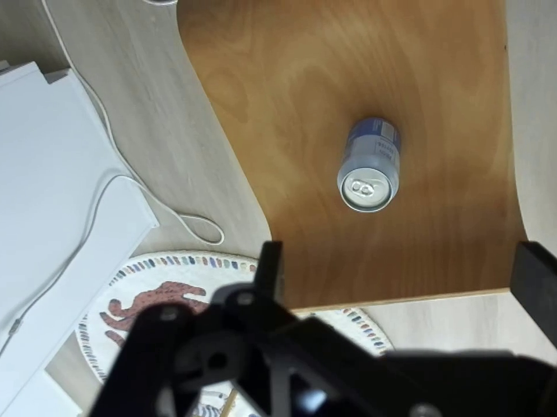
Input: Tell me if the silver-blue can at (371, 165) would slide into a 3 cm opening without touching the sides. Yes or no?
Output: no
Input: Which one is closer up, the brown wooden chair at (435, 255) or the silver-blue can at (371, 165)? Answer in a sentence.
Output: In the depth comparison of the brown wooden chair at (435, 255) and the silver-blue can at (371, 165), the closer one is the silver-blue can.
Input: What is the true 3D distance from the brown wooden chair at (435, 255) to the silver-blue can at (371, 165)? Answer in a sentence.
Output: The estimated distance from the silver-blue can at (371, 165) to the brown wooden chair at (435, 255) is 208 mm.
